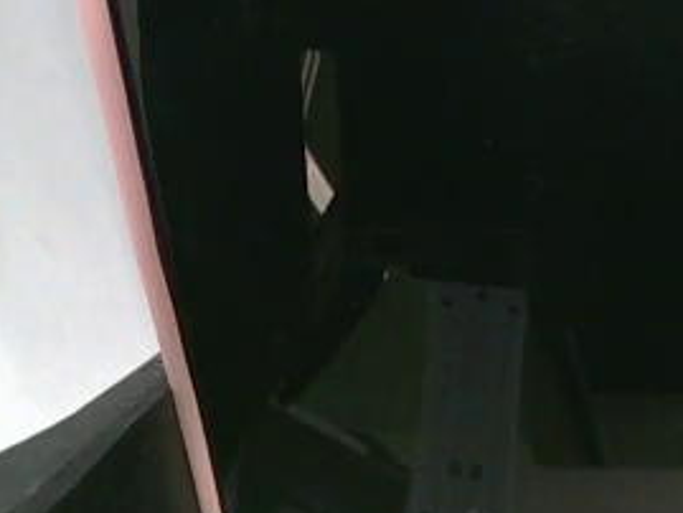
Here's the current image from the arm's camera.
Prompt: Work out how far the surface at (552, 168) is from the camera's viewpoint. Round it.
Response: 0.09 meters.

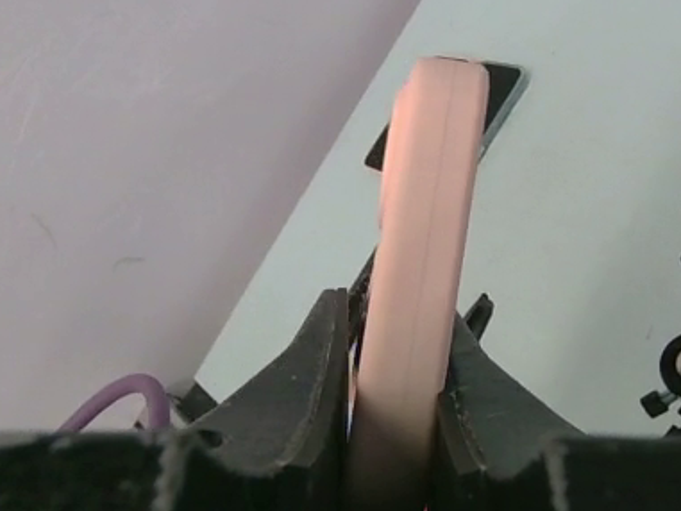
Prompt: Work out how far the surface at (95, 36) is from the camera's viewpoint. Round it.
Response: 0.72 meters.

